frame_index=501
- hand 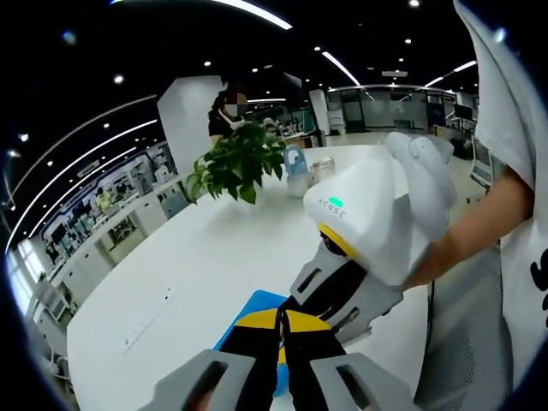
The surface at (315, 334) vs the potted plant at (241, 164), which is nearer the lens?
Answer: the surface at (315, 334)
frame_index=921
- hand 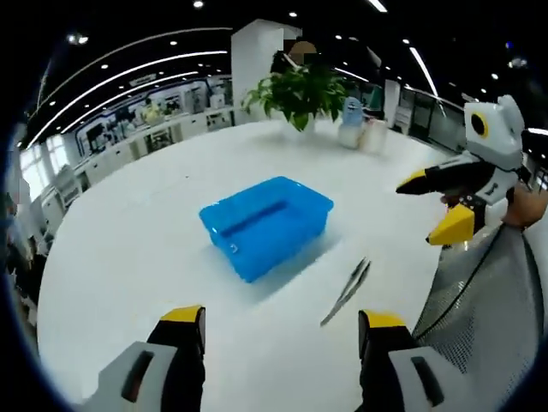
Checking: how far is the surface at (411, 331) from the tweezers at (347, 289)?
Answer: roughly 0.112m
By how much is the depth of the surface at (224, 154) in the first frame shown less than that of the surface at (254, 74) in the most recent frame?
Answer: 1.556m
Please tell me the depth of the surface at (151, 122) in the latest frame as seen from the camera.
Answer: roughly 2.678m
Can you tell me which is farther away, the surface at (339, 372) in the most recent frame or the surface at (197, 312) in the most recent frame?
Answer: the surface at (339, 372) in the most recent frame
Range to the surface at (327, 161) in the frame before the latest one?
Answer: roughly 0.607m
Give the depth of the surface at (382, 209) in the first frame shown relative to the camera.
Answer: roughly 0.074m
